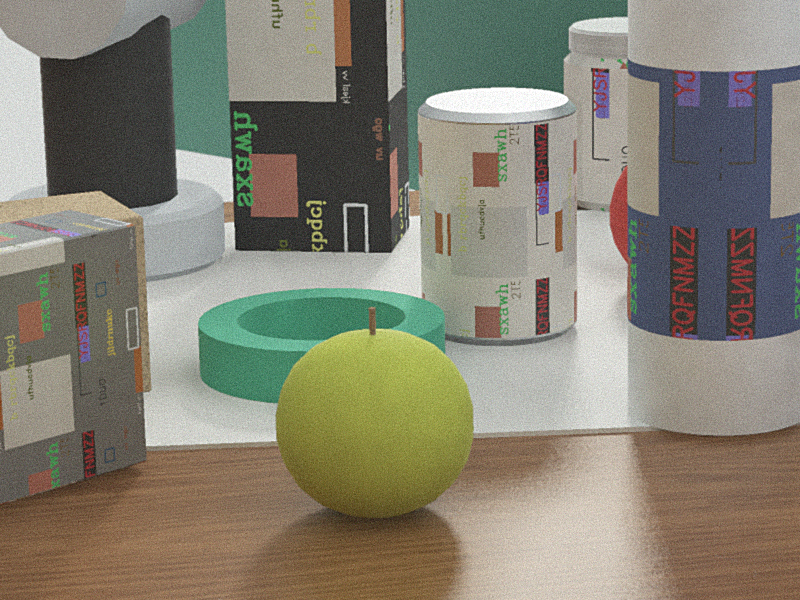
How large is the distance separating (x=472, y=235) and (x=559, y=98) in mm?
79

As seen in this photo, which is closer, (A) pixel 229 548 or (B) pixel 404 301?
(A) pixel 229 548

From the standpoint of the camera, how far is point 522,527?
0.91m

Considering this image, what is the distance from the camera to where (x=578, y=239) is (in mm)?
1352

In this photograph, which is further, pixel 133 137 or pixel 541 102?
pixel 133 137

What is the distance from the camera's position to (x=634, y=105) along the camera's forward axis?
998 millimetres

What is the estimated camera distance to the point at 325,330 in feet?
3.76

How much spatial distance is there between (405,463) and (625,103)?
1.797 ft

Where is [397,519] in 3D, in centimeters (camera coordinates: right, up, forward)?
(-0.1, -8.2, 92.0)

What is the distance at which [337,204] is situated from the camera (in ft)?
4.35

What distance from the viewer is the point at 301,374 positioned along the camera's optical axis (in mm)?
906

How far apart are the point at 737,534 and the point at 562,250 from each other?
0.27 metres

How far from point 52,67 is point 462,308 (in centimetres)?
28.1

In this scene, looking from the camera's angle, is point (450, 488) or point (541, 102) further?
point (541, 102)

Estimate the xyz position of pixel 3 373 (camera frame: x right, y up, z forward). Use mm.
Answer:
(-150, -28, 929)

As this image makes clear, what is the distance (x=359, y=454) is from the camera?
887mm

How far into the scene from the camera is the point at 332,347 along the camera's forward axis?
0.91 meters

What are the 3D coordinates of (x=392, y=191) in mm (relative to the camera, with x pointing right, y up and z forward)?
(-4, 59, 1327)

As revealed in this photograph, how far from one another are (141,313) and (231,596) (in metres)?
0.25

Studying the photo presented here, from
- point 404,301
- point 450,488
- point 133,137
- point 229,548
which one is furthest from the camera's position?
point 133,137

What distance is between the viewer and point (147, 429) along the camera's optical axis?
3.377ft

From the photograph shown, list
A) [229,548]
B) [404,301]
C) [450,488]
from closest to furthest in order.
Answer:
[229,548] → [450,488] → [404,301]

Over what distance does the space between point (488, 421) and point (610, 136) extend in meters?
0.41
